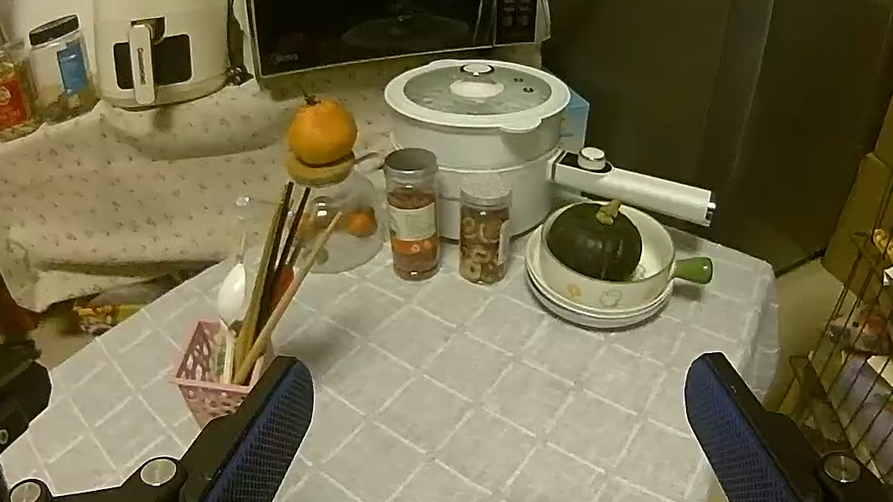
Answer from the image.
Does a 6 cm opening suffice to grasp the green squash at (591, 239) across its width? no
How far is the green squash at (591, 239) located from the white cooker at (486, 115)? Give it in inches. ~7.1 in
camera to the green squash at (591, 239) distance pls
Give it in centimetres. ~54.0 cm
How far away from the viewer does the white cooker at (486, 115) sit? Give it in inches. ~23.1 in
